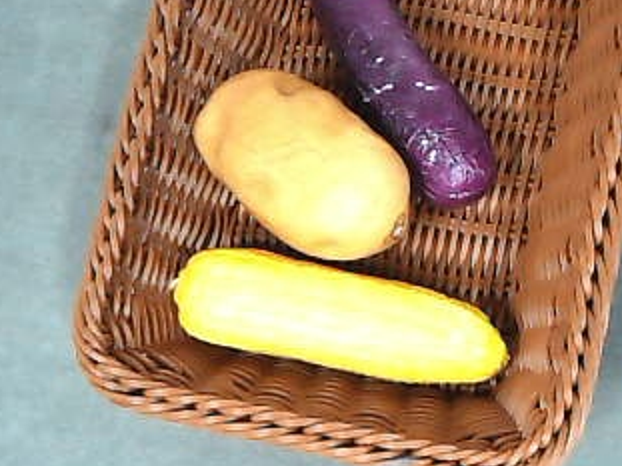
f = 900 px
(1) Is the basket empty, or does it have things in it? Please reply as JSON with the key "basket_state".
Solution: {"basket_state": "has things in it"}
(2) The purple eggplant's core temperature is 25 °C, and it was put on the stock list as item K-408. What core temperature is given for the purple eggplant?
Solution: 25 °C
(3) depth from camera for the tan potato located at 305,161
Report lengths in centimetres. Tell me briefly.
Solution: It's 33.1 centimeters away.
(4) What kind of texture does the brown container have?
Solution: It has a woven, wicker-like texture with a braided rim.
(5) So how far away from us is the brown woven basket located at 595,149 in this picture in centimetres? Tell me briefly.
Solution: Approximately 33.1 centimeters.
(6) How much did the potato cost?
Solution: I can't tell the potato's price from the photo.
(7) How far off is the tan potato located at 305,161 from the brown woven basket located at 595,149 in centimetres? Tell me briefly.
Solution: I'd say 10.7 centimeters.
